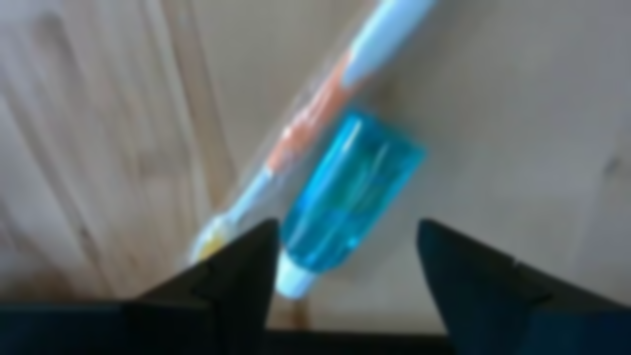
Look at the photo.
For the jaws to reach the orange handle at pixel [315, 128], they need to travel 1.1 centimeters left, 2.9 centimeters up and 4.2 centimeters forward.
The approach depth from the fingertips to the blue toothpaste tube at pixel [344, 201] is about 3.4 centimeters.
